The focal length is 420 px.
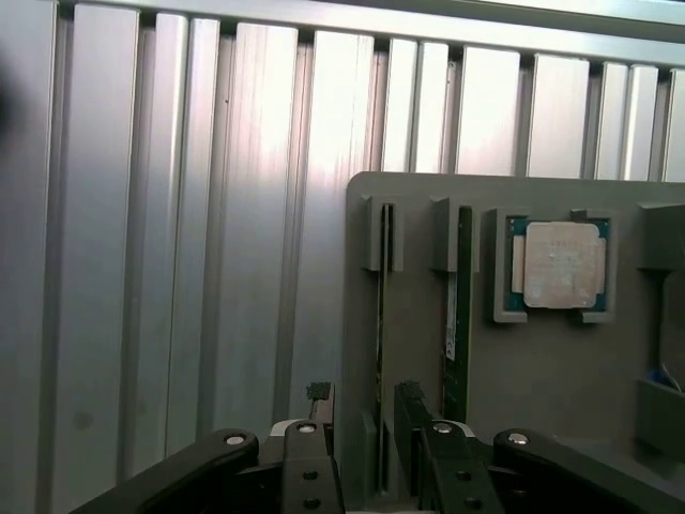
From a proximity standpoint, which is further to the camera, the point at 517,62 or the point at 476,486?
the point at 517,62

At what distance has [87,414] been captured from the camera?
0.709 feet

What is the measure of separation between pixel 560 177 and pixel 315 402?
185 millimetres

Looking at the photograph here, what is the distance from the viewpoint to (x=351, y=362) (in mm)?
220

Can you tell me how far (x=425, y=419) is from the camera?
0.12 metres

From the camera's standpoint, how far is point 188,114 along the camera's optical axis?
217 mm

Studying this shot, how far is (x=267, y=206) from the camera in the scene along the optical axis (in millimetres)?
221

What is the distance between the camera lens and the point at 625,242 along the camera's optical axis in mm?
225

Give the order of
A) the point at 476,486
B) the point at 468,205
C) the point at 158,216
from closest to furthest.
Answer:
the point at 476,486 → the point at 468,205 → the point at 158,216

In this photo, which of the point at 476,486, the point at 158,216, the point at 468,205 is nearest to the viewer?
the point at 476,486

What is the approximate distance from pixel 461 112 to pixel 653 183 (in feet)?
0.37

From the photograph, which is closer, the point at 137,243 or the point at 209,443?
the point at 209,443

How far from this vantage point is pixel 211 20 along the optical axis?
216mm

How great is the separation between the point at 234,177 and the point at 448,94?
4.86 inches

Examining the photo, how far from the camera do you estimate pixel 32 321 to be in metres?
0.21

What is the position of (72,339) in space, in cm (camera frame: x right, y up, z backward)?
(-13.8, -4.0, -21.5)

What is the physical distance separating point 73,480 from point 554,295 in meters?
0.27

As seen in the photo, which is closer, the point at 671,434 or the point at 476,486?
the point at 476,486

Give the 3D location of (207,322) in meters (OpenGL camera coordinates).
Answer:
(-0.070, -0.032, -0.220)

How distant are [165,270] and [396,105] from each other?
149mm

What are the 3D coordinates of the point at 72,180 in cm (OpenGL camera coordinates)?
(-13.8, 4.2, -21.3)

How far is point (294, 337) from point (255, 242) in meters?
0.05

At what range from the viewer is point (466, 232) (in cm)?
19.6
